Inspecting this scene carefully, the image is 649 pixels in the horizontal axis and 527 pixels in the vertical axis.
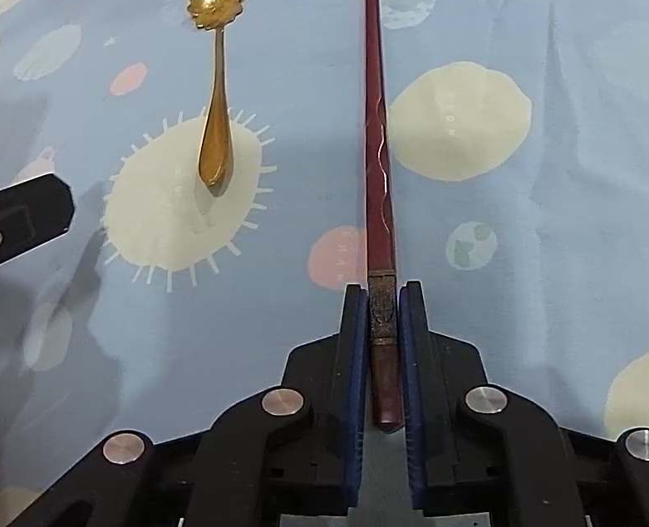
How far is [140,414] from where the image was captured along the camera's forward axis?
138 mm

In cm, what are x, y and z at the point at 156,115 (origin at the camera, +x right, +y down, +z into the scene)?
(-6.8, -5.6, 19.2)

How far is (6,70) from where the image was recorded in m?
0.25

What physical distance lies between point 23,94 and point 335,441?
0.26 meters

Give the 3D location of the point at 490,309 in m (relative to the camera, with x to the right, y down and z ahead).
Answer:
(0.041, 0.012, 0.124)

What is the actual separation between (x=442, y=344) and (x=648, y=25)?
14.5 cm

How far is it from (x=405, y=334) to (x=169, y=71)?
0.16m

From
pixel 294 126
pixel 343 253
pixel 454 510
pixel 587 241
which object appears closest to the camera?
pixel 454 510

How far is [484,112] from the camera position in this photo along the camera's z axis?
0.15 metres

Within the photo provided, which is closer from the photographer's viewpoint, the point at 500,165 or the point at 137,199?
the point at 500,165

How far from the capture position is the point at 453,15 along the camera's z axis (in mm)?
172

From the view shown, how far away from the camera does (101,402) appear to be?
0.469 feet

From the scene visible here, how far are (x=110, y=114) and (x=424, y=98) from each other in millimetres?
134

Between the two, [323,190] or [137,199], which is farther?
[137,199]

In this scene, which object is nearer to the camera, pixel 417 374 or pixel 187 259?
pixel 417 374

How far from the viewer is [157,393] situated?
14.0 centimetres

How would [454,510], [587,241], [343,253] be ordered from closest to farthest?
[454,510]
[587,241]
[343,253]

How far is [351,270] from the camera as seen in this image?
0.14m

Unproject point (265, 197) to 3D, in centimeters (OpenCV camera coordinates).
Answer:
(-1.8, -2.0, 15.9)

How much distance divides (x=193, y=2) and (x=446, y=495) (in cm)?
22.4

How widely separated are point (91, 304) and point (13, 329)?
40mm

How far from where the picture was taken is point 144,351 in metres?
0.15

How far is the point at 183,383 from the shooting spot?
0.457 ft
